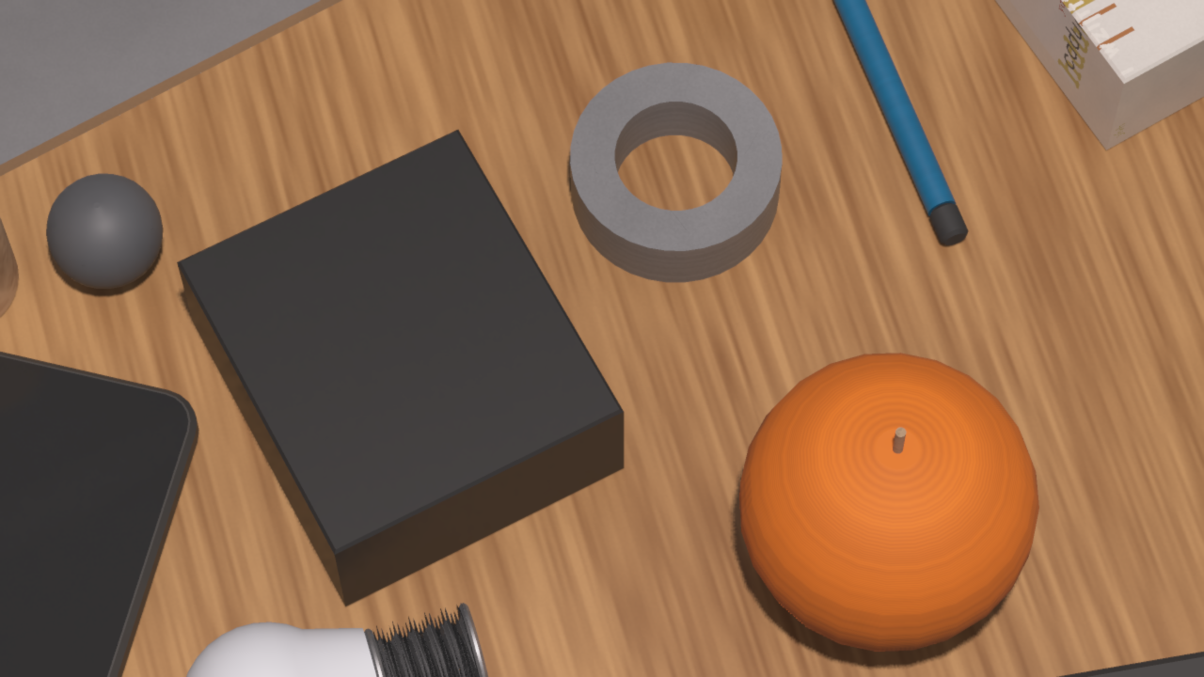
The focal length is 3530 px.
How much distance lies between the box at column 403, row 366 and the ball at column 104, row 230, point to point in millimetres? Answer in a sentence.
I'd say 89 mm.
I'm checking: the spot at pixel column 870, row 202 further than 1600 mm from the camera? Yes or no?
No.
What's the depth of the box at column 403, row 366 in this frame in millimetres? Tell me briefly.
Roughly 874 mm from the viewpoint.
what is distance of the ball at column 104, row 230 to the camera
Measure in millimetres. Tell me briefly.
Approximately 900 mm.
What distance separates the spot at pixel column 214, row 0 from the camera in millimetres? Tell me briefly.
About 954 mm from the camera.
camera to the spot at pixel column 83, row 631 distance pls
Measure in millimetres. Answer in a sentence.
It's roughly 877 mm from the lens.
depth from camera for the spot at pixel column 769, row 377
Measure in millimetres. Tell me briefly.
913 mm.
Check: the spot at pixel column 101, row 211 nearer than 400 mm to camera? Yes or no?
No.
